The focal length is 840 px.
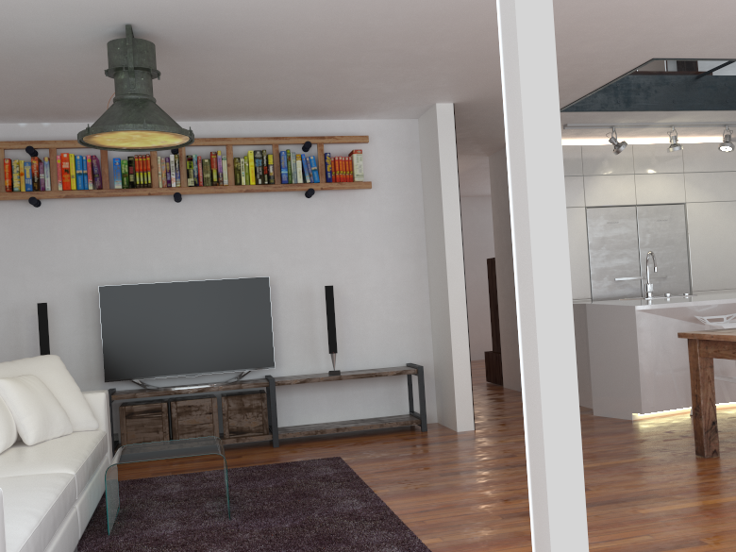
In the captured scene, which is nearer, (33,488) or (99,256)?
(33,488)

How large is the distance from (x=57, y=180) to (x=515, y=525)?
13.9 ft

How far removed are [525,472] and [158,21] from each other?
10.3ft

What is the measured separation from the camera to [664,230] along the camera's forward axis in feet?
27.6

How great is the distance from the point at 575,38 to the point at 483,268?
26.5 ft

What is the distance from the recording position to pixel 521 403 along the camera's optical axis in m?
7.63

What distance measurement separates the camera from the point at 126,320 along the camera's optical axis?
20.4ft

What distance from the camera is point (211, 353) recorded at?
6.32m

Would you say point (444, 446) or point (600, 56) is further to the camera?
point (444, 446)

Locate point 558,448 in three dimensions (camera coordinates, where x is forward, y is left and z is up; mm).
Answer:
(1756, -404, -367)

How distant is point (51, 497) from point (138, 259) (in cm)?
340

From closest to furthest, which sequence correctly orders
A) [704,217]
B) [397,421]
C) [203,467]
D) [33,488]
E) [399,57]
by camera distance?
[33,488]
[399,57]
[203,467]
[397,421]
[704,217]

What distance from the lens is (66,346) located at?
630cm

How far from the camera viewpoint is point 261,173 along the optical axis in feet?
21.2

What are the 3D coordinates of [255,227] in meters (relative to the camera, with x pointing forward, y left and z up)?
(6.61, 0.88, 0.38)

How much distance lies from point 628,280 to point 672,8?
4.25 metres

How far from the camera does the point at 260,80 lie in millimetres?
5466

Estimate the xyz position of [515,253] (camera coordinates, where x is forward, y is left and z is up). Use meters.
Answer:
(1.85, -0.33, 0.05)

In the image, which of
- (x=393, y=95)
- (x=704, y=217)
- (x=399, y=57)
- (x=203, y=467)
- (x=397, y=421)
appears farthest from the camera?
(x=704, y=217)

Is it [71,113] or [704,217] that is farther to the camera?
[704,217]

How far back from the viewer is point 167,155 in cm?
650

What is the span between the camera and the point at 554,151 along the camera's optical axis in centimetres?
178

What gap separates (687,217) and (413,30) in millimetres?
4957
